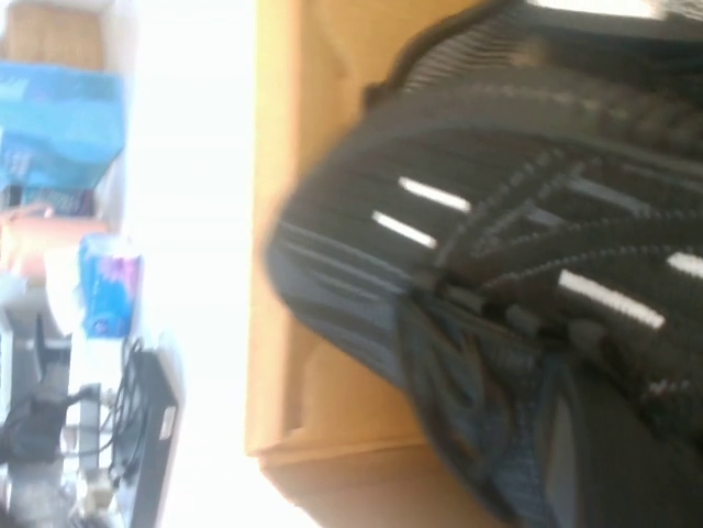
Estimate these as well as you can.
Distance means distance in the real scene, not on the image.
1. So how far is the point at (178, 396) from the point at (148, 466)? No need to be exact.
8 cm
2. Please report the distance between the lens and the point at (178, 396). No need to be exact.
71 cm
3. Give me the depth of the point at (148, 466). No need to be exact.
70 cm
